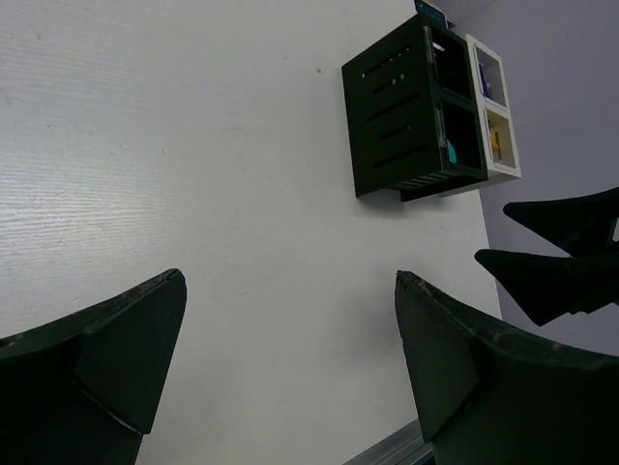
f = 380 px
the black container at pixel column 409, row 92 distance along gripper axis = 33 centimetres
L/R of the black container at pixel column 409, row 92 w.r.t. gripper = right
